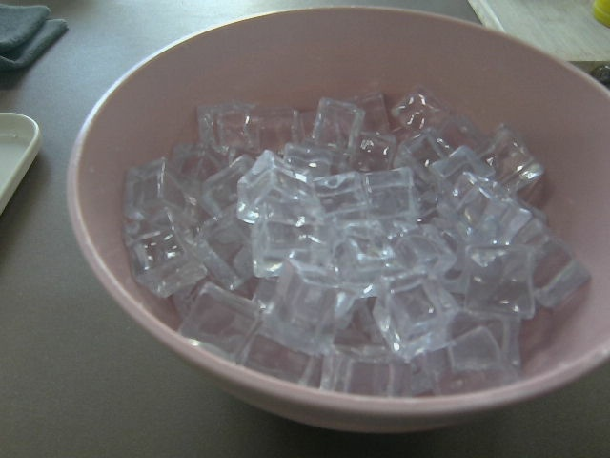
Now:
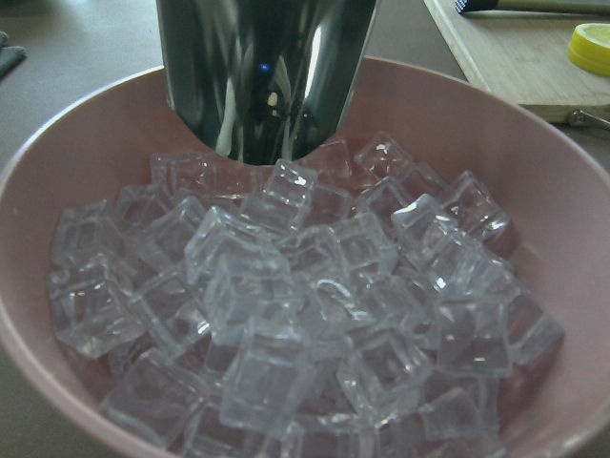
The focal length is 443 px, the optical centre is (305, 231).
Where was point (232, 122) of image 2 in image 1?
moved
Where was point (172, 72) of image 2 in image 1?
moved
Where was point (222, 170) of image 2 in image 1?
[272, 119]
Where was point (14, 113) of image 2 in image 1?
[64, 80]
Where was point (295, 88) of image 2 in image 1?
moved
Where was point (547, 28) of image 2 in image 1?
out of view
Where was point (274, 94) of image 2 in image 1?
moved
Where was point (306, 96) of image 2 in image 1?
moved
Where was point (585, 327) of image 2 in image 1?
out of view
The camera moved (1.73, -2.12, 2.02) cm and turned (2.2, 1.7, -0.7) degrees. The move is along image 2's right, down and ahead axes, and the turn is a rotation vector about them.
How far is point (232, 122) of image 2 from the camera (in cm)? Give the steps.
In image 1: it moved, so can't triangulate
Depth ≈ 17.6 cm
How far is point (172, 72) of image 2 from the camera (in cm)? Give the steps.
In image 1: it moved, so can't triangulate
Depth ≈ 16.9 cm
